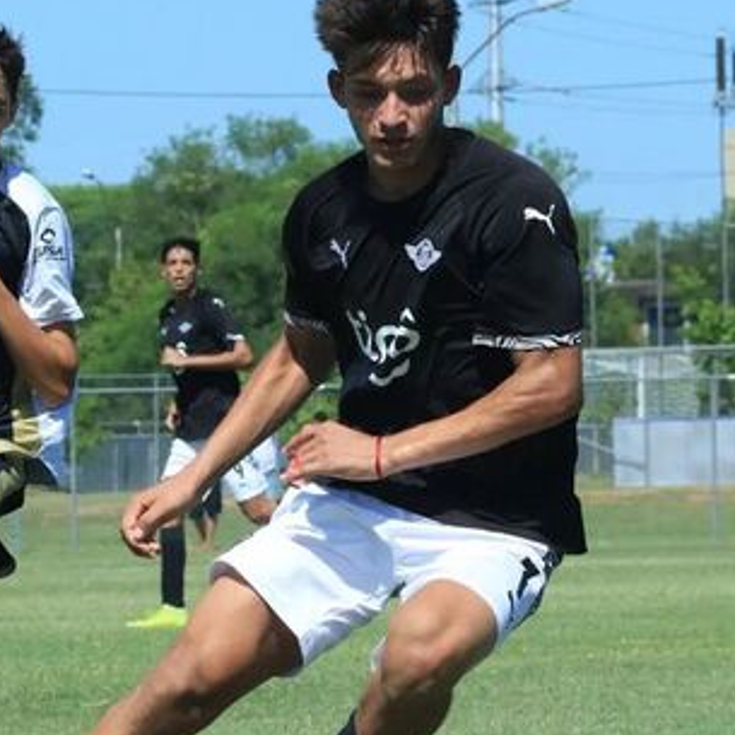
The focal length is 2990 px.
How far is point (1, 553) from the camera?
8347 mm

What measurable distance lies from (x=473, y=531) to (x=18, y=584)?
1993 centimetres

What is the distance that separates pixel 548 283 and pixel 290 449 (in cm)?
66

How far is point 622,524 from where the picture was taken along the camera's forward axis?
46.8 metres

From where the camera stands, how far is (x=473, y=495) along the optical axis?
21.4 feet

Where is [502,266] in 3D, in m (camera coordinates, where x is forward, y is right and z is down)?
(6.37, 0.29, -0.22)

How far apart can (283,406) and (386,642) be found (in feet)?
2.10

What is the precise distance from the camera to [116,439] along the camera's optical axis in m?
55.3

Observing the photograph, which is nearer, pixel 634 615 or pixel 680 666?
pixel 680 666

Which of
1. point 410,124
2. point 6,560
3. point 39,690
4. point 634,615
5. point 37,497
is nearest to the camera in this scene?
point 410,124

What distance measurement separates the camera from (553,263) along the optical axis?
6.40 meters

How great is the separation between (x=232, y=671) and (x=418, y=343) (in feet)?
2.69

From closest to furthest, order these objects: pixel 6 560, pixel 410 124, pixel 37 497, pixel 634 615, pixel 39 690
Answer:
1. pixel 410 124
2. pixel 6 560
3. pixel 39 690
4. pixel 634 615
5. pixel 37 497

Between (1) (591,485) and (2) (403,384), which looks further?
(1) (591,485)

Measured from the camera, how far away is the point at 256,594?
637 cm

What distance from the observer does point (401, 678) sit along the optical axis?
6.39 metres

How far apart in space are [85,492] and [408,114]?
50674 millimetres

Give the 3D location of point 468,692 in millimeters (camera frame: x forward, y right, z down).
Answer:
(13745, 464, 1494)

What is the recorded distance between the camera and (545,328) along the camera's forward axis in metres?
6.37

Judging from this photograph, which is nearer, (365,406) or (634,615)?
(365,406)

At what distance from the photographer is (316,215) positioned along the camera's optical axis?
657 cm

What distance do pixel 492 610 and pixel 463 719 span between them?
6096mm

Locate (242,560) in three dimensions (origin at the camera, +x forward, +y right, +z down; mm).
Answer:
(6415, -269, 414)
